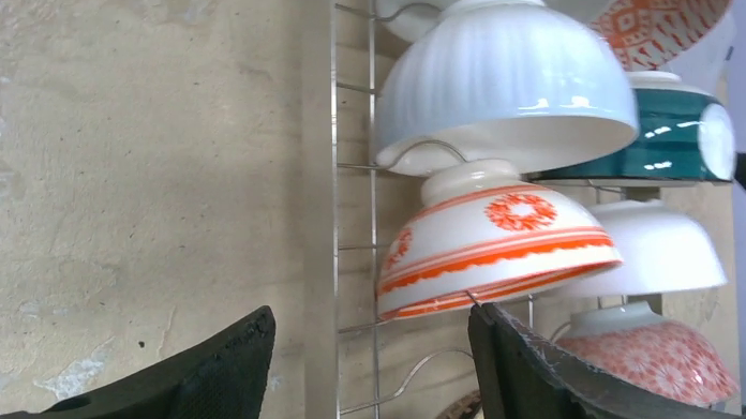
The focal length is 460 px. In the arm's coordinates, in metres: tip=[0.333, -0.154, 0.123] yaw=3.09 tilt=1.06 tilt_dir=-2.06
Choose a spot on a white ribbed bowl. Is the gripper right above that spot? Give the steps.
White ribbed bowl: at (507, 86)
Where the gripper would land: (257, 296)
Offset right in the picture ~ 0.039 m
Offset up in the picture ~ 0.078 m
Picture right, in the arm's axes = (cos(yaw), sin(yaw)) = (cos(3.09), sin(3.09)) = (-0.999, 0.052)
Picture up, in the arm's axes = (-sin(yaw), cos(yaw)) = (-0.052, -0.999)
Move = offset right * picture right + offset up * picture up = 0.039 * (-0.999, 0.052) + 0.078 * (-0.052, -0.999) = (-0.043, -0.076) m
Goal = tip + move = (0.333, -0.154) + (-0.043, -0.076) = (0.290, -0.230) m
Distance to move = sqrt((-0.043)**2 + (-0.076)**2) = 0.087 m
Lined up (within 0.02 m)? 0.087 >= 0.02, so no
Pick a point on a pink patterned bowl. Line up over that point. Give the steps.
Pink patterned bowl: at (640, 345)
Where the gripper would land: (257, 296)
Offset right in the picture ~ 0.177 m
Offset up in the picture ~ -0.027 m
Picture right, in the arm's axes = (cos(yaw), sin(yaw)) = (cos(3.09), sin(3.09)) = (-0.999, 0.052)
Picture up, in the arm's axes = (-sin(yaw), cos(yaw)) = (-0.052, -0.999)
Move = offset right * picture right + offset up * picture up = 0.177 * (-0.999, 0.052) + (-0.027) * (-0.052, -0.999) = (-0.175, 0.036) m
Goal = tip + move = (0.333, -0.154) + (-0.175, 0.036) = (0.158, -0.118) m
Distance to move = sqrt((-0.175)**2 + 0.036**2) = 0.179 m
Lined up already (within 0.02 m)? 0.179 >= 0.02, so no
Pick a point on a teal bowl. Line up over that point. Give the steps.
Teal bowl: at (681, 154)
Where the gripper would land: (257, 296)
Offset right in the picture ~ 0.167 m
Offset up in the picture ~ 0.074 m
Picture right, in the arm's axes = (cos(yaw), sin(yaw)) = (cos(3.09), sin(3.09)) = (-0.999, 0.052)
Picture up, in the arm's axes = (-sin(yaw), cos(yaw)) = (-0.052, -0.999)
Move = offset right * picture right + offset up * picture up = 0.167 * (-0.999, 0.052) + 0.074 * (-0.052, -0.999) = (-0.171, -0.065) m
Goal = tip + move = (0.333, -0.154) + (-0.171, -0.065) = (0.162, -0.219) m
Distance to move = sqrt((-0.171)**2 + (-0.065)**2) = 0.183 m
Lined up already (within 0.02 m)? 0.183 >= 0.02, so no
